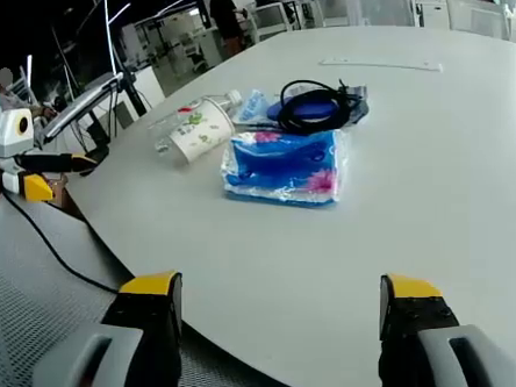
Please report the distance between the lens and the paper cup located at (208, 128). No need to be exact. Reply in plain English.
34 cm.
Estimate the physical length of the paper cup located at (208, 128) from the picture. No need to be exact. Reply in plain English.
around 9 cm
